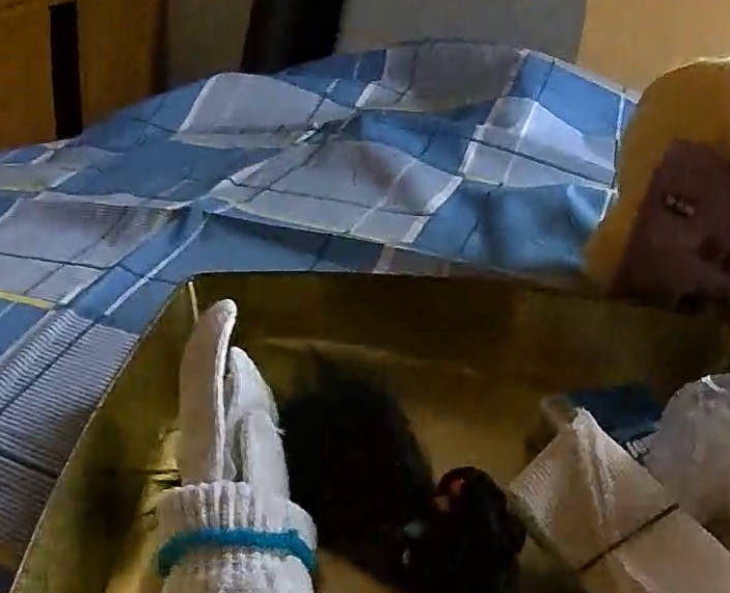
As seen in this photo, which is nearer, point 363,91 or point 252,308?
point 252,308

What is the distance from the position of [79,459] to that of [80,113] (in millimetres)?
1091

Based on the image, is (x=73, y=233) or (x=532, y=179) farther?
(x=532, y=179)

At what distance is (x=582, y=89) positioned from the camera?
2.294ft

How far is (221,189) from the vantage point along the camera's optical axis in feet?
1.66

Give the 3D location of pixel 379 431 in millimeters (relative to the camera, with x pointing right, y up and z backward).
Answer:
(5, -49, -228)

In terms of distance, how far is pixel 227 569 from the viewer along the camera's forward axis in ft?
0.56

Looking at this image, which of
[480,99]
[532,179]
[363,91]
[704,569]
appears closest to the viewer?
[704,569]

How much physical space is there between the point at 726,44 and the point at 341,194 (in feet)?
2.33

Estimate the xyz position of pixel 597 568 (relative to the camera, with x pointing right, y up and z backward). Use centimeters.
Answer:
(7.4, -8.4, -17.8)

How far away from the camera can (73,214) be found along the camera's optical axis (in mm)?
481

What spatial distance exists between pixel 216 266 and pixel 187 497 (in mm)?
233

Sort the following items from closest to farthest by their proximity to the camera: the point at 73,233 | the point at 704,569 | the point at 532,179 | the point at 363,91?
1. the point at 704,569
2. the point at 73,233
3. the point at 532,179
4. the point at 363,91

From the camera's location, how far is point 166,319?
27.3 cm

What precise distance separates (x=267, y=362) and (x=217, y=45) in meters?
1.20

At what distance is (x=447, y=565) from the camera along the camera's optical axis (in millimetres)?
188

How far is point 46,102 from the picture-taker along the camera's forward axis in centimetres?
101.6

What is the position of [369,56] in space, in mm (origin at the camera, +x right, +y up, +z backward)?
(-2, 323, -811)

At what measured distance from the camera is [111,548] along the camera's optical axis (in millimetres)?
211

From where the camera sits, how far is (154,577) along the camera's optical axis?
0.680 ft

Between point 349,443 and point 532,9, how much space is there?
0.87 meters

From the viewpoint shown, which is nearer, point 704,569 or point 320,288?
point 704,569

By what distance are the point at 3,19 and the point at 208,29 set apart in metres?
0.52
